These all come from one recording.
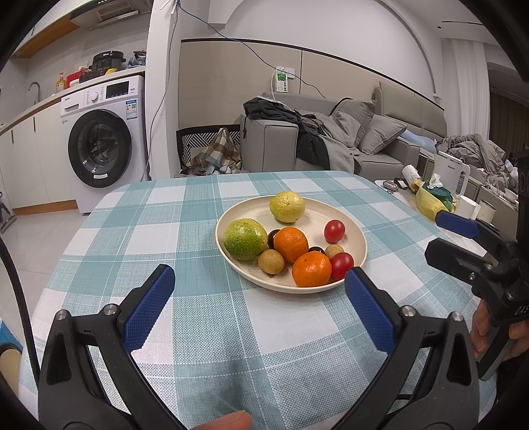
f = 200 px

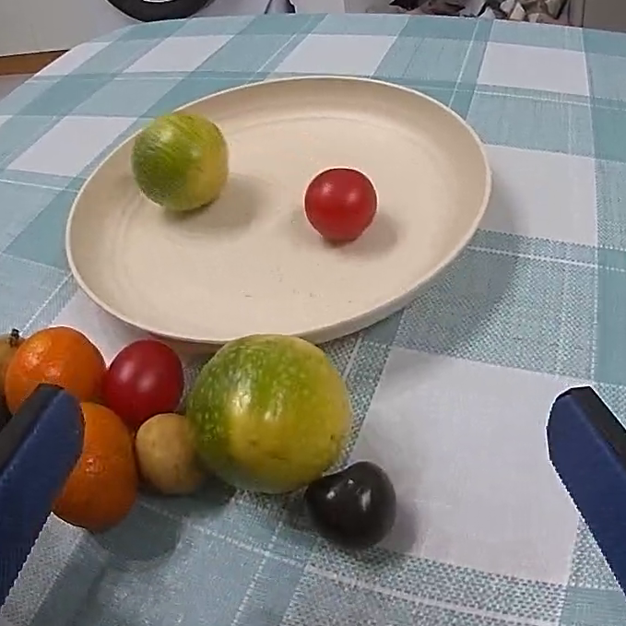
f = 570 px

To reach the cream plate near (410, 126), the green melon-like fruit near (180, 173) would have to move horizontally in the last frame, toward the right.
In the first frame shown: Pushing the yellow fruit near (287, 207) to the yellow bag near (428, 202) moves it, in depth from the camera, farther
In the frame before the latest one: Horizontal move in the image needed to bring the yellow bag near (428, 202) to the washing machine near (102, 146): left.
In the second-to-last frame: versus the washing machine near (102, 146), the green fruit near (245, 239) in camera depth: closer
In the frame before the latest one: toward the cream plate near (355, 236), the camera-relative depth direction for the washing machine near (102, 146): closer
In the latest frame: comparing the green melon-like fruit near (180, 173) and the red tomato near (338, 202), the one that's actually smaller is the red tomato.
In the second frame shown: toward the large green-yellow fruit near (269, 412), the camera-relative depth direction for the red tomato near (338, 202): closer
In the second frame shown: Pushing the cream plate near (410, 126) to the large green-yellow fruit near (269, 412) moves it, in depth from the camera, closer
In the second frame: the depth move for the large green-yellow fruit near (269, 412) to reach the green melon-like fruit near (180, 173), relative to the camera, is farther
